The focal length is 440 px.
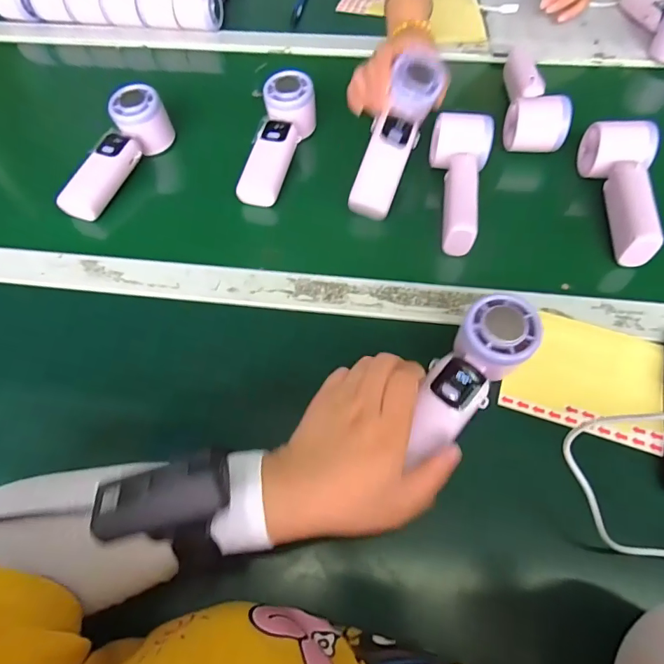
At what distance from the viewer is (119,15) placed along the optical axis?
65.2cm

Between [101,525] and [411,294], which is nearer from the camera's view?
[101,525]

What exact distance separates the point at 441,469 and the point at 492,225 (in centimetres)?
39.1

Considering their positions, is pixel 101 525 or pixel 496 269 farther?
pixel 496 269

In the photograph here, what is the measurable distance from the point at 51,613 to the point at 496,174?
0.58 metres

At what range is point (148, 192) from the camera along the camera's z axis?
537 millimetres

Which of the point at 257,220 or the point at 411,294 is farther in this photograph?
the point at 257,220

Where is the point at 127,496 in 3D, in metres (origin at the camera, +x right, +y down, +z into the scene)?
(-0.107, 0.086, 0.227)

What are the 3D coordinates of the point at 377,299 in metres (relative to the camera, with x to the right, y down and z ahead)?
(0.042, -0.030, 0.403)

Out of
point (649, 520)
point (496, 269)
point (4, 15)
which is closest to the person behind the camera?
point (649, 520)

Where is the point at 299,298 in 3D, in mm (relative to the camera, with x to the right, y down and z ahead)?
(-30, -32, 408)

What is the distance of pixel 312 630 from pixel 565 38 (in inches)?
30.54

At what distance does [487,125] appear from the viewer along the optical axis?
45.1cm

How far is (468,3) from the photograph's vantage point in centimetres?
69.6

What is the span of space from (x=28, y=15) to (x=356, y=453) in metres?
0.83

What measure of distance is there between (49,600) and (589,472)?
1.187 feet

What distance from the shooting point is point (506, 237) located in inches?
22.29

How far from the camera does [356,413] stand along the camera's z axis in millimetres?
281

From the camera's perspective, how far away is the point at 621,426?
33.4 cm

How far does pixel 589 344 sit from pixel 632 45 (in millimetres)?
512

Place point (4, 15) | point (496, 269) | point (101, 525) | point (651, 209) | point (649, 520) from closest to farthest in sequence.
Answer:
point (101, 525) < point (649, 520) < point (651, 209) < point (496, 269) < point (4, 15)

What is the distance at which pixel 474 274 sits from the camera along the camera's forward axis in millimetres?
603

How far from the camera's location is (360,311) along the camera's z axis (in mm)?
399
